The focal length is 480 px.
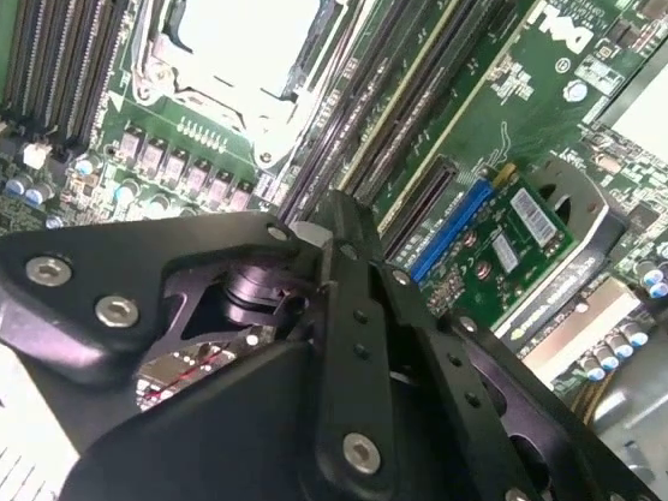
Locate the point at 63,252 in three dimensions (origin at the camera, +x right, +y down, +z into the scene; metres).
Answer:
(-0.043, 0.000, 0.073)

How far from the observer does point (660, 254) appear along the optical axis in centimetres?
21.7

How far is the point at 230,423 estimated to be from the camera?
66 millimetres

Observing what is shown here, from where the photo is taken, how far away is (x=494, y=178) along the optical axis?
20.3cm

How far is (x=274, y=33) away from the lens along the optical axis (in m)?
0.17

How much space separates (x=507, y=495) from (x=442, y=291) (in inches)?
5.09

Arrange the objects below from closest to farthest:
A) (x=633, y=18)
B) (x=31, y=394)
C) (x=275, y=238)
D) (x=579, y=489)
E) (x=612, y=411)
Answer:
(x=31, y=394)
(x=579, y=489)
(x=275, y=238)
(x=633, y=18)
(x=612, y=411)

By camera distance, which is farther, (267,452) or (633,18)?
(633,18)

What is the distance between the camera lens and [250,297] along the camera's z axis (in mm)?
110

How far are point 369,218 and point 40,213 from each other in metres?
0.17

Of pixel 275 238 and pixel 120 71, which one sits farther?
pixel 120 71

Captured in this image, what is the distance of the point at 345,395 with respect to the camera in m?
0.07

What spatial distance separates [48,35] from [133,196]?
72mm

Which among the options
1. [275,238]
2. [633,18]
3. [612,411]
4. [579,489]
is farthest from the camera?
[612,411]

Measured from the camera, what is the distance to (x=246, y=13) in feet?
0.55

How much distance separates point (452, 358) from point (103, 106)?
0.577 ft

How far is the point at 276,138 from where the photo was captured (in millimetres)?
196

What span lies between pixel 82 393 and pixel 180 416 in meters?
0.01

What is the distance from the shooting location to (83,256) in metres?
0.07

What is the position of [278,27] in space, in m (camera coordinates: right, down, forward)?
(-0.020, -0.081, 0.170)

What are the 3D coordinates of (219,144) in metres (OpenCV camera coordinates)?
(-0.049, -0.045, 0.201)

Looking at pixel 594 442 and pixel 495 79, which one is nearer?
pixel 594 442

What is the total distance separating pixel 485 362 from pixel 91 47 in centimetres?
18.3
